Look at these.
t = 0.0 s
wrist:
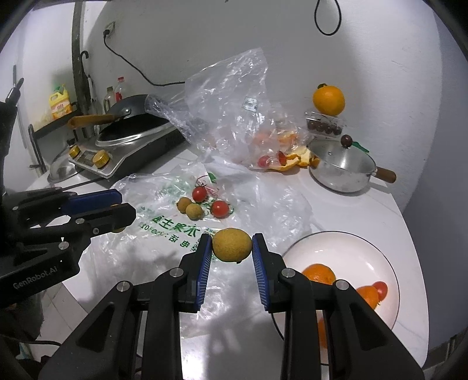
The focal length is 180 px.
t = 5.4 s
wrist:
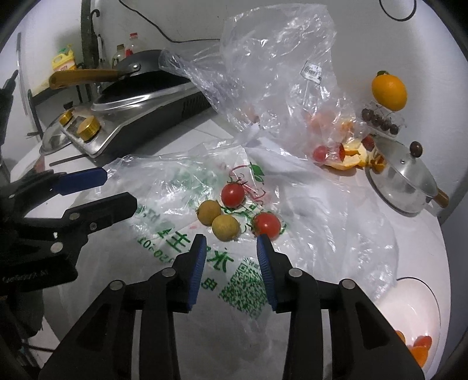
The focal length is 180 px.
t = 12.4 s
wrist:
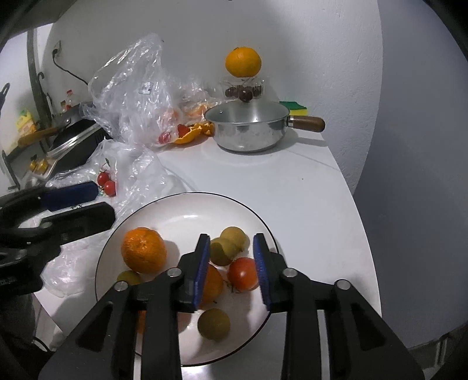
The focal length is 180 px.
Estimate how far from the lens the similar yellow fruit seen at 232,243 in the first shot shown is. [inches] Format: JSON {"answer_in": 4.3}
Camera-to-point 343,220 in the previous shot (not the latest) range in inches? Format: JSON {"answer_in": 6.9}
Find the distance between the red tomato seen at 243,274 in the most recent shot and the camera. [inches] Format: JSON {"answer_in": 5.1}
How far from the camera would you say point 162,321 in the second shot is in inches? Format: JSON {"answer_in": 1.8}
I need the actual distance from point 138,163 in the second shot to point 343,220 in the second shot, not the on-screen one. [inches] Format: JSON {"answer_in": 9.9}
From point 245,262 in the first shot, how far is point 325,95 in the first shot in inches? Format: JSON {"answer_in": 18.1}
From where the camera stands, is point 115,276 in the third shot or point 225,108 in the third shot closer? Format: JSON {"answer": "point 115,276 in the third shot"}
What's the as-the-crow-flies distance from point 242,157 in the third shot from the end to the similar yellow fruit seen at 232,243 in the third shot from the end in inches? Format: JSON {"answer_in": 11.2}
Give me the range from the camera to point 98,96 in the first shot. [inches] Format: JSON {"answer_in": 29.9}
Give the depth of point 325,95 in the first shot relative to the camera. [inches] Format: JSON {"answer_in": 15.4}
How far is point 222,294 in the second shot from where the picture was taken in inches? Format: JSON {"answer_in": 5.6}
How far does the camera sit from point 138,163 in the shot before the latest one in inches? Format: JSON {"answer_in": 7.7}
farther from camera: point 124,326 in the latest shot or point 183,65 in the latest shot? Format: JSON {"answer": "point 183,65 in the latest shot"}
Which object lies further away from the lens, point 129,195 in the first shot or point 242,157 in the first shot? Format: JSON {"answer": "point 242,157 in the first shot"}
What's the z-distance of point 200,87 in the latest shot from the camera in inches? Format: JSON {"answer_in": 16.5}
